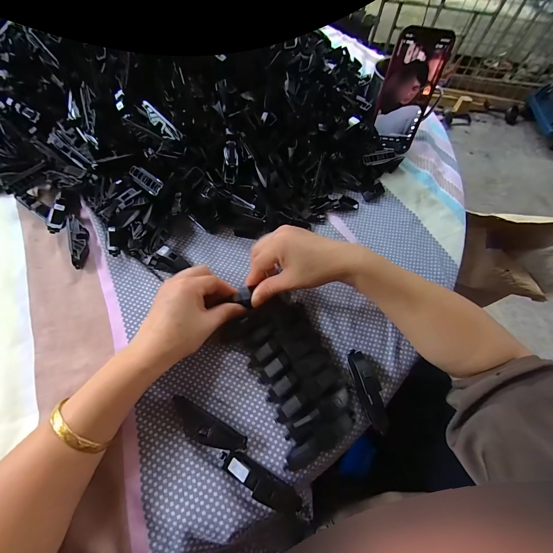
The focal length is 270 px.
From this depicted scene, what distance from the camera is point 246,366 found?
288mm

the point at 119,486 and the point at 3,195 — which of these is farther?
the point at 3,195

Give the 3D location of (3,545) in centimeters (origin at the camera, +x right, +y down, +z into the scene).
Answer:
(-17.5, 17.3, 17.3)

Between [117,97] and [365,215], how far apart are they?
0.392 metres

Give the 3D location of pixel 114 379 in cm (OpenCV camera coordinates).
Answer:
(-13.3, 8.5, 22.2)

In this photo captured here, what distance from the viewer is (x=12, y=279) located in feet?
1.033

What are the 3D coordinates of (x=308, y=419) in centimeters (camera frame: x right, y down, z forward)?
(3.0, 13.4, 25.2)

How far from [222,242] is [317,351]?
18.7 centimetres

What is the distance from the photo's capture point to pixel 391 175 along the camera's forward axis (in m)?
0.449

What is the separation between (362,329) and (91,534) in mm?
306

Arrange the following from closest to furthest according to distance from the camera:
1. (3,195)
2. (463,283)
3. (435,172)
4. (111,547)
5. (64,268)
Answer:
(111,547) → (64,268) → (3,195) → (435,172) → (463,283)

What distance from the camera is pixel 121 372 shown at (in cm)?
22.4

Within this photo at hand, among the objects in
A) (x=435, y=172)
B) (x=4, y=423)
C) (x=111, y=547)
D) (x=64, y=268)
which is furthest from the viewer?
(x=435, y=172)

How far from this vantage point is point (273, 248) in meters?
0.277

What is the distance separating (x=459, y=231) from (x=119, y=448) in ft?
1.609

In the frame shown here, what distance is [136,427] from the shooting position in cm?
25.2

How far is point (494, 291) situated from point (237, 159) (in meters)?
0.858

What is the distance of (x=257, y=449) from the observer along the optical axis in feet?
0.834

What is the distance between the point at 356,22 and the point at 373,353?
2.562m

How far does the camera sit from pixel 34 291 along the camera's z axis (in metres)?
0.309

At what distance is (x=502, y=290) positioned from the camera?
78.5 cm

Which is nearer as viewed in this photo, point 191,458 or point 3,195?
point 191,458

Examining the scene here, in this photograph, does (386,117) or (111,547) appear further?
(386,117)
